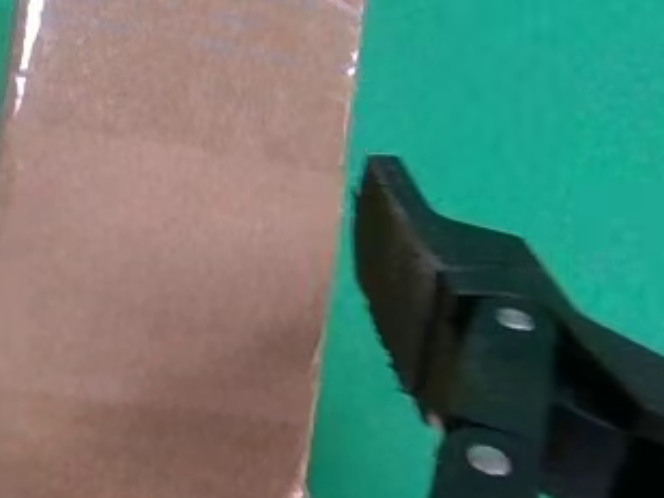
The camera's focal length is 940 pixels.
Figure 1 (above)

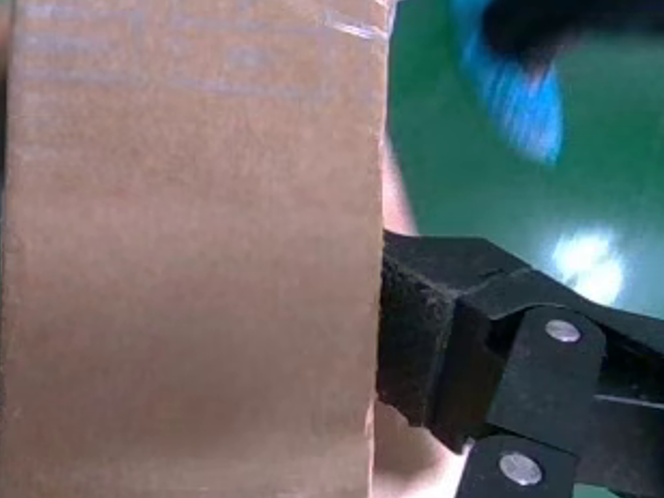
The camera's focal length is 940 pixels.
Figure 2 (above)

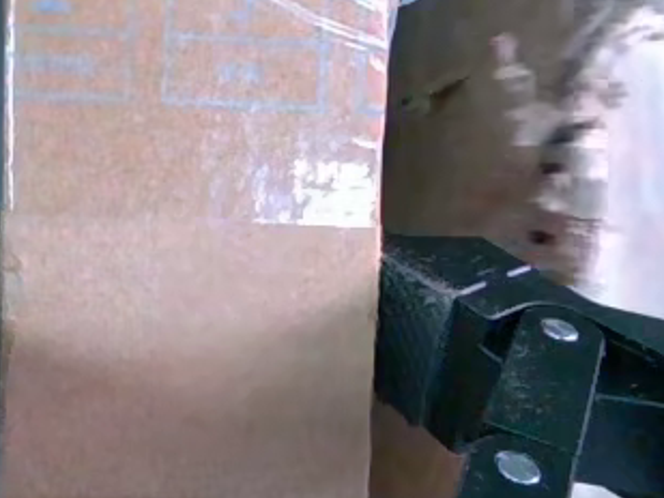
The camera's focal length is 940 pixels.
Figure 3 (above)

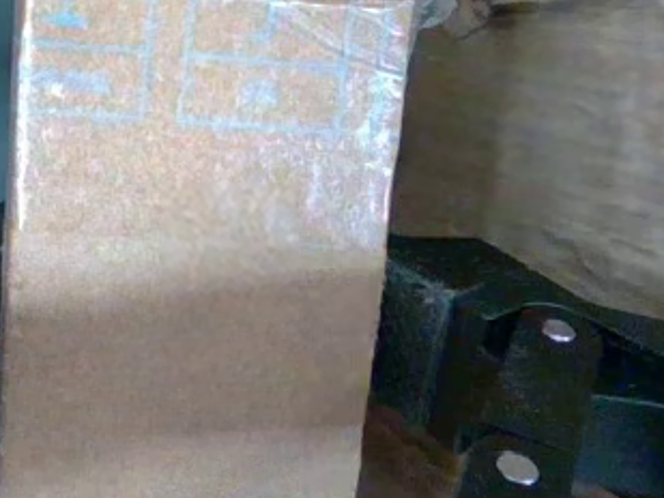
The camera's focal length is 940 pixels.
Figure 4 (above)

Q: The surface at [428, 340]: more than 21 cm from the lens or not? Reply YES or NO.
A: NO
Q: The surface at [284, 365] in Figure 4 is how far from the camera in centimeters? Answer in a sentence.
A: The range from the camera to the surface at [284, 365] in Figure 4 is 13.3 cm.
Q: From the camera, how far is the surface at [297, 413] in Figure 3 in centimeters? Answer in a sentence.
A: From the lens, the surface at [297, 413] in Figure 3 is about 13.4 cm away.
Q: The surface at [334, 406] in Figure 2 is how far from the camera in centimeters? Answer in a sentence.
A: The estimated depth of the surface at [334, 406] in Figure 2 from the camera is 13.4 cm.
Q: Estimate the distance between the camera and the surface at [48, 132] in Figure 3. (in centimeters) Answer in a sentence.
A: The camera sees the surface at [48, 132] in Figure 3 at a depth of 11.7 cm.
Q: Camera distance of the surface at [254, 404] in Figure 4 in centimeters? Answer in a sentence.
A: The distance between the camera and the surface at [254, 404] in Figure 4 comes out to 13.3 cm.
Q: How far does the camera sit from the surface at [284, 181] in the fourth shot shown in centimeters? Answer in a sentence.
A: The surface at [284, 181] in the fourth shot shown is at a depth of 12.6 cm.
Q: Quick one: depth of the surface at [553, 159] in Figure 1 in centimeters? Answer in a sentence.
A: The distance between the lens and the surface at [553, 159] in Figure 1 is 40.7 cm.
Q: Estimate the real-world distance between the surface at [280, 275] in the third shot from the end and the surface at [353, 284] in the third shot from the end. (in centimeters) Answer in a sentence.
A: The real-world distance between the surface at [280, 275] in the third shot from the end and the surface at [353, 284] in the third shot from the end is approximately 1.0 cm.
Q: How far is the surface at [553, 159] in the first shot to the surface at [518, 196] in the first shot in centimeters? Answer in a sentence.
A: The estimated distance from the surface at [518, 196] in the first shot to the surface at [553, 159] in the first shot is 2.1 cm.
